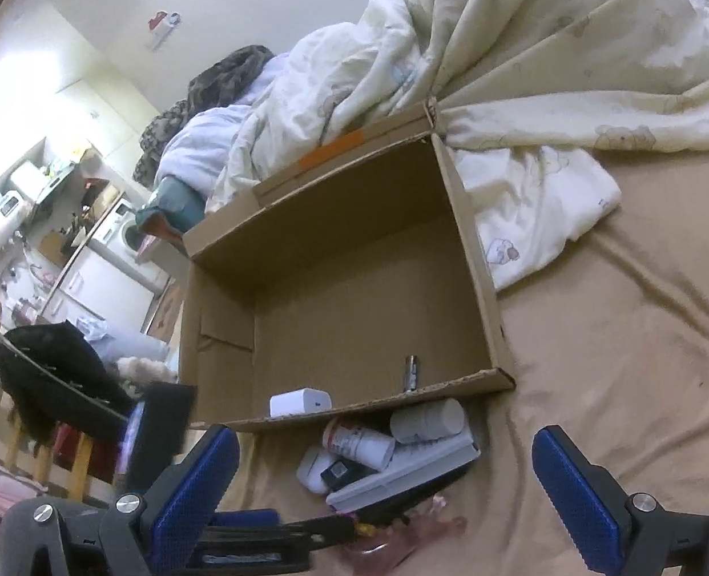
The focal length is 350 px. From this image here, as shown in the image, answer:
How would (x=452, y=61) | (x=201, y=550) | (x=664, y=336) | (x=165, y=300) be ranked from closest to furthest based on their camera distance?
(x=201, y=550), (x=664, y=336), (x=452, y=61), (x=165, y=300)

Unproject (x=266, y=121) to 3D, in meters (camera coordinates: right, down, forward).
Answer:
(-0.152, -0.282, 0.533)

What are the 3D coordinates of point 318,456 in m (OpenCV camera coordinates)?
(-0.032, 0.134, 0.259)

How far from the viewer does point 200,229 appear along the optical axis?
0.392 m

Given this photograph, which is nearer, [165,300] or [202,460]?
[202,460]

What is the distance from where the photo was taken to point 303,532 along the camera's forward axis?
0.153m

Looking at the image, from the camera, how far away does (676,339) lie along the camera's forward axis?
0.168m

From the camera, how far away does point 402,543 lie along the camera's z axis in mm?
200

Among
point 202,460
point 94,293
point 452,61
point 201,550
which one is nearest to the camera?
point 202,460

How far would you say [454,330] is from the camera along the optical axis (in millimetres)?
282

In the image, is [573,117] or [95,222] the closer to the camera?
[573,117]

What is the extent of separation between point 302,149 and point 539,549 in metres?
0.506

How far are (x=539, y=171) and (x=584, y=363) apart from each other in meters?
0.196

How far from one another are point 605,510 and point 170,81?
2.080 m

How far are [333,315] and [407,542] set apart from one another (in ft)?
0.743

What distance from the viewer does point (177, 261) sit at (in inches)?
39.20

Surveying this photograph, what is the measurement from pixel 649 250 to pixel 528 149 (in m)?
0.165

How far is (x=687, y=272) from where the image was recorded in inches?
7.07

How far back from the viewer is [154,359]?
5.951 feet

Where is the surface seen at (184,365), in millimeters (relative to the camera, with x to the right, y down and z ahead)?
(-169, 71, 312)

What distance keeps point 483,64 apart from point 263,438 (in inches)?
20.46

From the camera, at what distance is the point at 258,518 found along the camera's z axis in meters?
0.227
